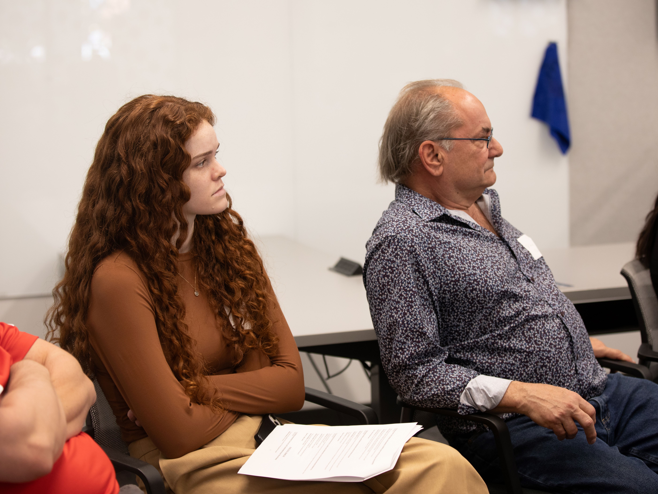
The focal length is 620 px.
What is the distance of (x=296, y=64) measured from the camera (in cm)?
359

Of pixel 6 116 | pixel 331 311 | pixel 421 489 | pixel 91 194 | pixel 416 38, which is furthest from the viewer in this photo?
pixel 416 38

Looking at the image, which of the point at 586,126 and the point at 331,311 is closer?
the point at 331,311

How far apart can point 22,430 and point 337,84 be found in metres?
3.14

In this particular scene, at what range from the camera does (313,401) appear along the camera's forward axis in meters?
1.49

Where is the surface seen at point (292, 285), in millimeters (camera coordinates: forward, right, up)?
(2455, -142, -150)

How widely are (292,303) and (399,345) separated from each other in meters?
0.80

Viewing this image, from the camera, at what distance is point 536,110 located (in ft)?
12.7

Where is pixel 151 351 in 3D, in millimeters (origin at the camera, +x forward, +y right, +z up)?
(1179, -335, -197)

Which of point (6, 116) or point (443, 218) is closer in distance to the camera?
point (443, 218)

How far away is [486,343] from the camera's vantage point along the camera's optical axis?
56.9 inches

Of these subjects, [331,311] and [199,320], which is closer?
[199,320]

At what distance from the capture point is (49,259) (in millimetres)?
3282

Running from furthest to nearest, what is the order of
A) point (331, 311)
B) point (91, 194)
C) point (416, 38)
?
point (416, 38)
point (331, 311)
point (91, 194)

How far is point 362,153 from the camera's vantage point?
3737mm

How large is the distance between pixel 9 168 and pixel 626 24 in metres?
3.81

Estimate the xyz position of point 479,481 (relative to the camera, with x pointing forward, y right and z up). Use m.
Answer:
(1.15, 0.28, -0.43)

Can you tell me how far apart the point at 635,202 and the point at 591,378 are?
316 cm

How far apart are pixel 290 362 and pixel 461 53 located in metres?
2.93

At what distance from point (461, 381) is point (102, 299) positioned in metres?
0.76

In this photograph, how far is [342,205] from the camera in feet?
12.3

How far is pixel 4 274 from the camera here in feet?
10.5

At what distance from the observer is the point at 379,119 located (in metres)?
3.73
